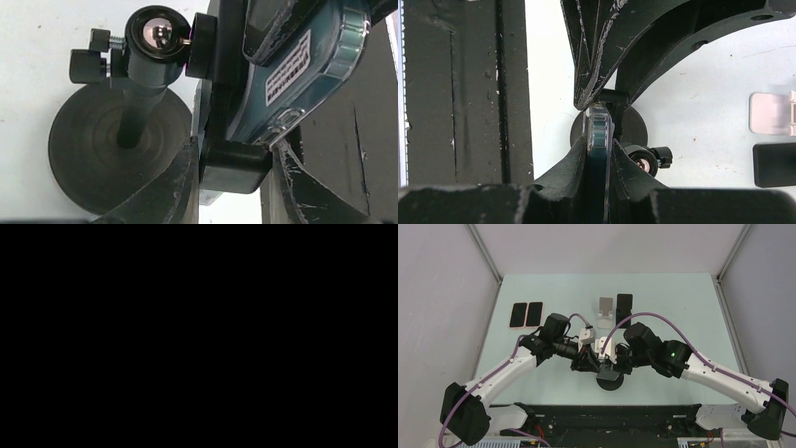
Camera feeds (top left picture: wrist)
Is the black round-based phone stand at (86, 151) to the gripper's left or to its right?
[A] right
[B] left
B
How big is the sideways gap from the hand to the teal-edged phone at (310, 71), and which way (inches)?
0.7 inches to the right
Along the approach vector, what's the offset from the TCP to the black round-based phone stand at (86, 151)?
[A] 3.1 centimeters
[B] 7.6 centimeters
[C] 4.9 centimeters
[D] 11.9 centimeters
B
